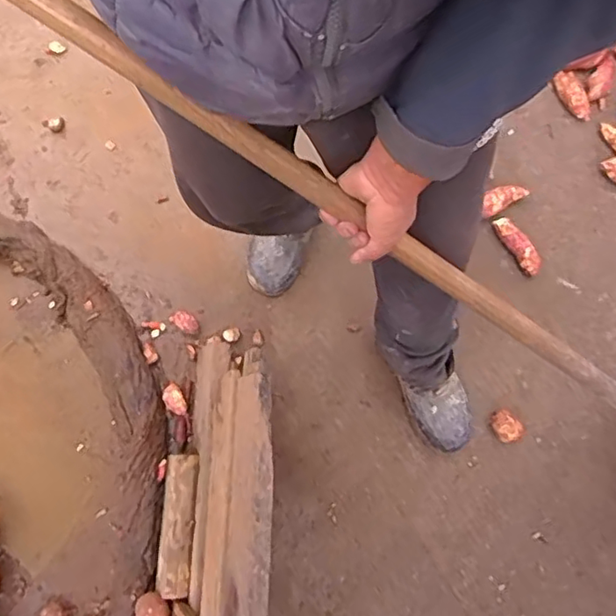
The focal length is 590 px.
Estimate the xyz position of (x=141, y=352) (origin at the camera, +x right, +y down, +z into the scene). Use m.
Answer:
(-0.358, 0.093, 1.260)

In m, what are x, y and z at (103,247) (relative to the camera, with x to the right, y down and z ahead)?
(-0.474, -0.140, 1.337)

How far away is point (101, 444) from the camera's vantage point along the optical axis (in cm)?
124.4

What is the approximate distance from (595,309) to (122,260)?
106.1 cm

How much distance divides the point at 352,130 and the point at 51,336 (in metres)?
0.96

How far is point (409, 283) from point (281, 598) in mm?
683

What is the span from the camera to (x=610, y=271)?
1343 millimetres

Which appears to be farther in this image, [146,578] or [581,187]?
[581,187]

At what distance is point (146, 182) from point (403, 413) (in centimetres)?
79.4

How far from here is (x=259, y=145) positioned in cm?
58.8

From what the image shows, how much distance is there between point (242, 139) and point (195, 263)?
77.6 centimetres

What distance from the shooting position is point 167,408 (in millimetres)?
1230

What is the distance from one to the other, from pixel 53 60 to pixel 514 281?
4.161ft

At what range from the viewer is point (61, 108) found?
143.0 centimetres

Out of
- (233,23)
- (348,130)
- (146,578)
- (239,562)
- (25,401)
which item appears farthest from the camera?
(25,401)

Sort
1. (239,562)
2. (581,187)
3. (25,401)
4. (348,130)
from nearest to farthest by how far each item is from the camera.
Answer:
(348,130)
(239,562)
(25,401)
(581,187)

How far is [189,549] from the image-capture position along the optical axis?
1119 millimetres

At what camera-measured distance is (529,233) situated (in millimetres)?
1349

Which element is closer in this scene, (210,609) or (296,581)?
(210,609)

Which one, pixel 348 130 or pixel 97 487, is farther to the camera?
pixel 97 487

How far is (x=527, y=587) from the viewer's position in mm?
1168

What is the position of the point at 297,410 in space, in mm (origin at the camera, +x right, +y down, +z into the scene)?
(-23, 215, 1263)

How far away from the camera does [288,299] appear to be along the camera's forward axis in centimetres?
131.9
